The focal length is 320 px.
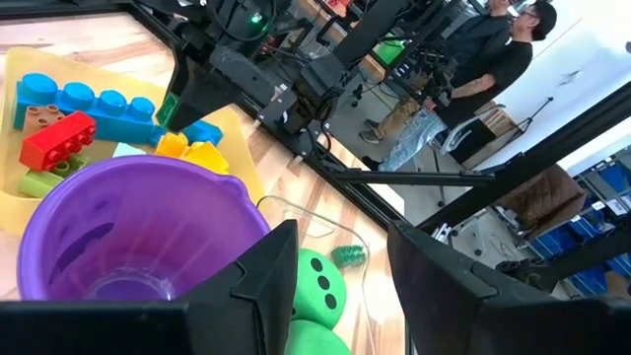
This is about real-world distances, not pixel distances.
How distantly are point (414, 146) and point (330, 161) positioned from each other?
81.80 inches

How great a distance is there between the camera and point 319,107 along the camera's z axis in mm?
592

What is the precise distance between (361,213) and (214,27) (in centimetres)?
48.2

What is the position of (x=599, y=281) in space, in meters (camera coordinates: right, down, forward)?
(3.664, 1.306, 4.102)

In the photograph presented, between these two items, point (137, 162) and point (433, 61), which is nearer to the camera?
point (137, 162)

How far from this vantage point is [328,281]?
0.366m

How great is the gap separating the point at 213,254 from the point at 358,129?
3109 mm

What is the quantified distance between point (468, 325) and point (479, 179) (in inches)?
23.94

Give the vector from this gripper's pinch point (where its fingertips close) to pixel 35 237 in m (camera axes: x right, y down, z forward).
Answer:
(-0.162, 0.011, 0.060)

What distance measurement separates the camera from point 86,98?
13.37 inches

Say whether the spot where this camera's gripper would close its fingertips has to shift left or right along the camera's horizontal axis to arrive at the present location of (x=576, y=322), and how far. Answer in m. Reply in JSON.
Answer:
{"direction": "right", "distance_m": 0.021}

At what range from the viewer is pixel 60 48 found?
43.2 centimetres

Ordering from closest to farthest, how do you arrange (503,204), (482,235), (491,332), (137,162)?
1. (491,332)
2. (137,162)
3. (503,204)
4. (482,235)

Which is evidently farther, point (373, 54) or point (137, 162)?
point (373, 54)

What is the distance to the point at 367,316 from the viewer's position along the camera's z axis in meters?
0.499

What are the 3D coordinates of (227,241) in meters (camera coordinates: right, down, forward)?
(-0.084, 0.056, 0.296)

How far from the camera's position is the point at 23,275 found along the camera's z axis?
0.519ft

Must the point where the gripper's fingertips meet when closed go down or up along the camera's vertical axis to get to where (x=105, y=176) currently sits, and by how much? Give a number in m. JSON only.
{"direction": "up", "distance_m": 0.022}

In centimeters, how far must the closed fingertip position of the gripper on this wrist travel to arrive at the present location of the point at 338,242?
46.8

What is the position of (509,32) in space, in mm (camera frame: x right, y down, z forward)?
(1359, -1055, 2242)

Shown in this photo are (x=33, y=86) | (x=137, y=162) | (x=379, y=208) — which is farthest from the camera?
(x=379, y=208)

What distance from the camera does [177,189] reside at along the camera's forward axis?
10.80 inches

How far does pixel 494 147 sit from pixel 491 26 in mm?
2984

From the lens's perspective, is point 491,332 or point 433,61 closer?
point 491,332

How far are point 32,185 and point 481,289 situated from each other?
0.367 m

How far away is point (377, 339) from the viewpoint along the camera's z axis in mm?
482

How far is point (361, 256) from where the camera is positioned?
54.1cm
